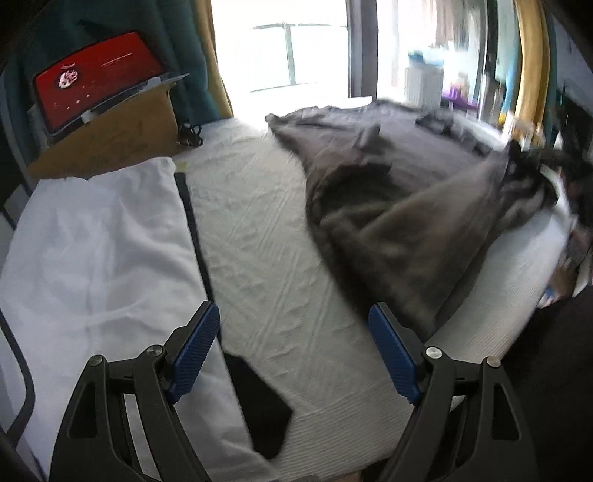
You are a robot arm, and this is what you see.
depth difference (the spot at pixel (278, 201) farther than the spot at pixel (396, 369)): 6.1 inches
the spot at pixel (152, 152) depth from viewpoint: 11.8 inches
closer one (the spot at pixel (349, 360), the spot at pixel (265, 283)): the spot at pixel (349, 360)
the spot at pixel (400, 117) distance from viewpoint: 15.6 inches
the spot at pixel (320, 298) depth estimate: 6.2 inches
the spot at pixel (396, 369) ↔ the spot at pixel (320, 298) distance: 3.4 inches
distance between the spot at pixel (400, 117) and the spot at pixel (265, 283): 17.9 inches
